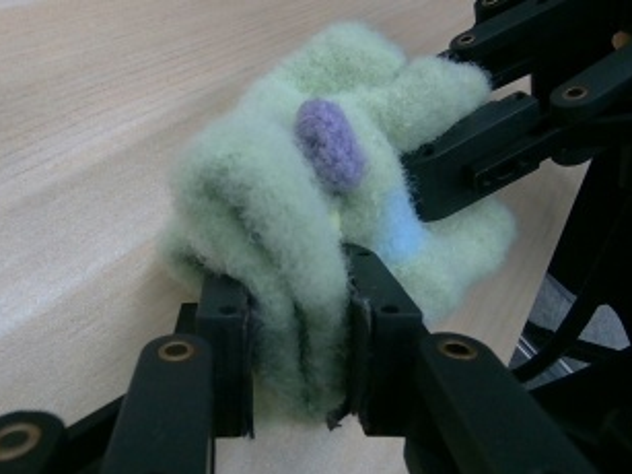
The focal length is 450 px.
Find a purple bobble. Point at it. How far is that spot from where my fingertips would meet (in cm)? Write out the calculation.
Where the fingertips would meet: pixel (293, 273), depth: about 11.2 cm
Purple bobble: pixel (324, 132), depth: about 8.2 cm
Forward = object depth - fingertip depth = 8.2 - 11.2 = -3.0 cm
Right of the fingertips: about 0.3 cm
Down from the fingertips: about -2.7 cm
Straight-line distance = sqrt(forward^2 + right^2 + down^2) = sqrt((-3.0)^2 + 0.3^2 + (-2.7)^2) = 4.0 cm
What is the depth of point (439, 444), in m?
0.06
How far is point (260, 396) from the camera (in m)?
0.10
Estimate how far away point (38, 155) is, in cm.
11.4
